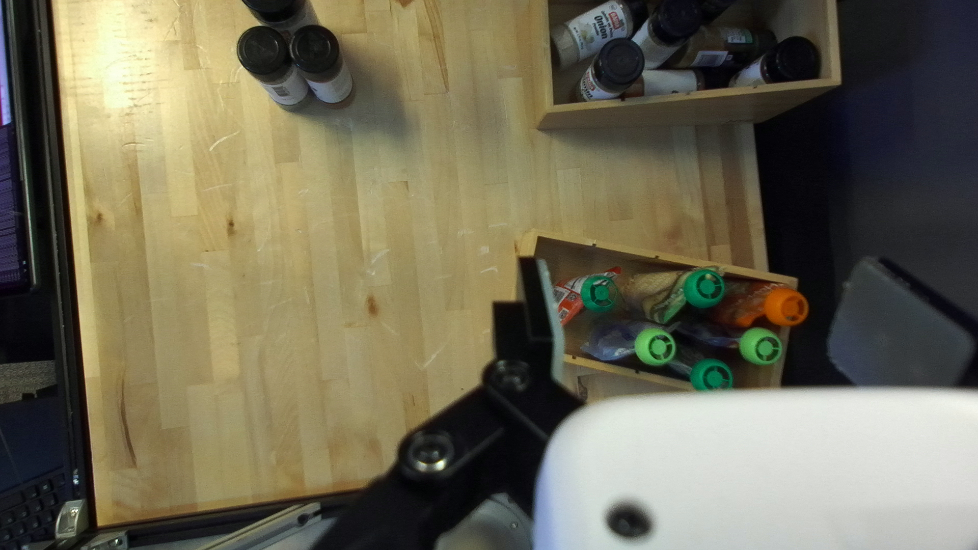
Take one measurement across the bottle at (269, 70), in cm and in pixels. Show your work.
Physical size ≈ 3.6 cm
Edges: (255, 78), (291, 60)
Size in pixels = √((291 − 255)² + (78 − 60)²) = 40 px
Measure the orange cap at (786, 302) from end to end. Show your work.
Physical size ≈ 3.2 cm
Edges: (786, 287), (786, 326)
Size in pixels = 326 − 287 = 39 px
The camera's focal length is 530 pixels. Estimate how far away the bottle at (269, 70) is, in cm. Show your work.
Depth = focal length × physical size ÷ size in pixels = 530 × 3.6 ÷ 40 = 47.7 cm
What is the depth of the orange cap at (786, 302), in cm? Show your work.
Depth = focal length × physical size ÷ size in pixels = 530 × 3.2 ÷ 39 = 43.5 cm
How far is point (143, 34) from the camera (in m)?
0.575
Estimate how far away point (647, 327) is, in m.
0.528
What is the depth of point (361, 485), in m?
0.585
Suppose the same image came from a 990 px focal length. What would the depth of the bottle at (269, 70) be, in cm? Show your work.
Depth = focal length × physical size ÷ size in pixels = 990 × 3.6 ÷ 40 = 89.1 cm
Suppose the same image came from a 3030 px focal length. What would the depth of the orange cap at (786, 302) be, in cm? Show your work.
Depth = focal length × physical size ÷ size in pixels = 3030 × 3.2 ÷ 39 = 248.6 cm
